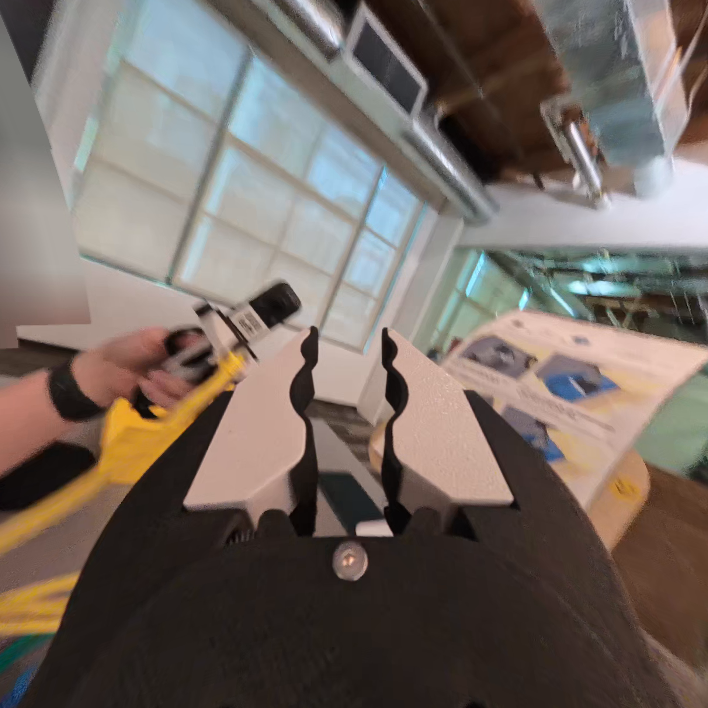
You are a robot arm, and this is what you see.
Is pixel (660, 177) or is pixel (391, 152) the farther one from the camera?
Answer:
pixel (391, 152)
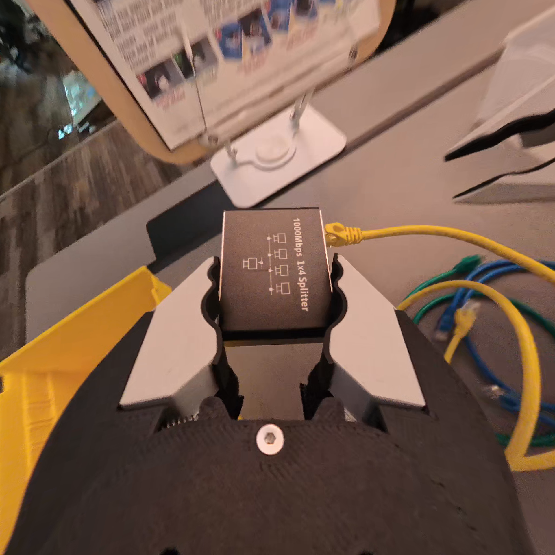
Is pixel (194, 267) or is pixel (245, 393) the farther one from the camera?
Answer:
pixel (194, 267)
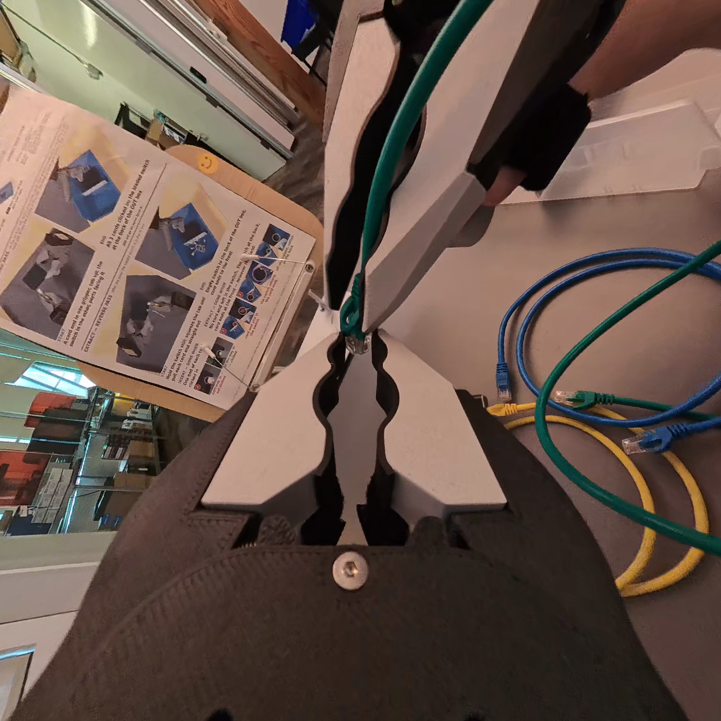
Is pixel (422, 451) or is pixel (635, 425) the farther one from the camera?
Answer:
pixel (635, 425)
